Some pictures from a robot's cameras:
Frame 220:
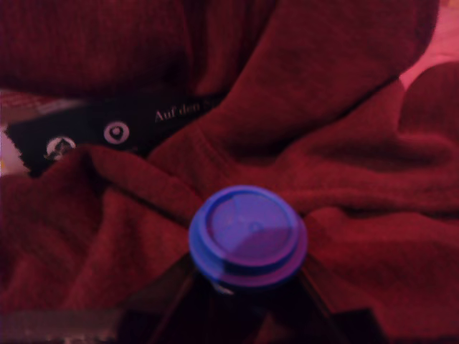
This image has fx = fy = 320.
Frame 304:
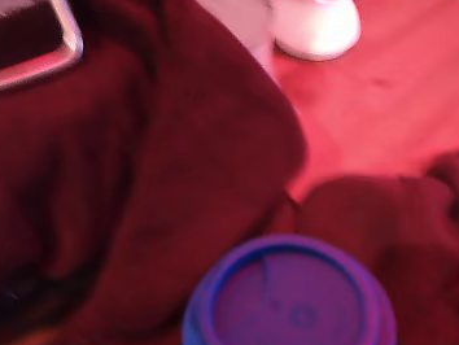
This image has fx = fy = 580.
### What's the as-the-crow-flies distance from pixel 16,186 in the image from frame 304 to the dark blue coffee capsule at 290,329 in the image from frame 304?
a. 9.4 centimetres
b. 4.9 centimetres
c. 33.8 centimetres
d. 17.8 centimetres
d. 17.8 centimetres

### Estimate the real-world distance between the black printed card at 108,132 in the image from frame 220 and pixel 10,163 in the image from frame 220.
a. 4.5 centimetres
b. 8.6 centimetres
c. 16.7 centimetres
a. 4.5 centimetres

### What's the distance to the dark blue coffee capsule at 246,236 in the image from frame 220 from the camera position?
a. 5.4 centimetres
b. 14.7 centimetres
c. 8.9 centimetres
c. 8.9 centimetres

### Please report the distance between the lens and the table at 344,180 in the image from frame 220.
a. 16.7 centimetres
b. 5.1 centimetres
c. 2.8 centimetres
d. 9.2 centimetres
a. 16.7 centimetres

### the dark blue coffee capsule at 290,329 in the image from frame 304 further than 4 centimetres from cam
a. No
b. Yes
b. Yes

